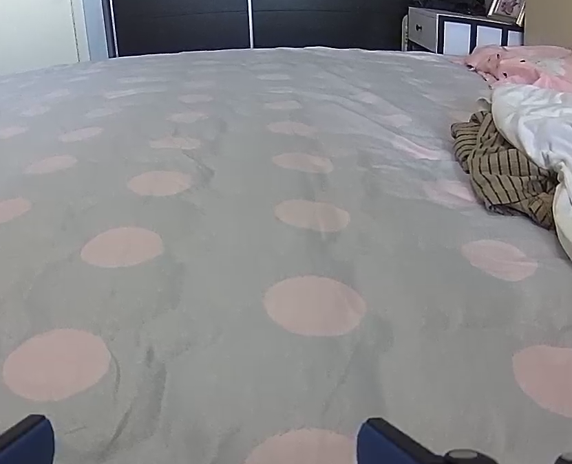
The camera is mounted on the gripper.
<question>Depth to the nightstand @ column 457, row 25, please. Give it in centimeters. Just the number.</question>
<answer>172.0</answer>
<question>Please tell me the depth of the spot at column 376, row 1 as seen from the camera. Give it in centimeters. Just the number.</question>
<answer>236.4</answer>
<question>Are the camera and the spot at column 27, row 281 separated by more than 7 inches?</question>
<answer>Yes</answer>
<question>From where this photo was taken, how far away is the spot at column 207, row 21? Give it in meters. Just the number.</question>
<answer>2.423</answer>
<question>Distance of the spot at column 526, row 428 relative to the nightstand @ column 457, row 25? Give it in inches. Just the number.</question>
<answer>69.6</answer>
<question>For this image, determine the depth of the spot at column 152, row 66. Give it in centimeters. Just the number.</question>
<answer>134.5</answer>
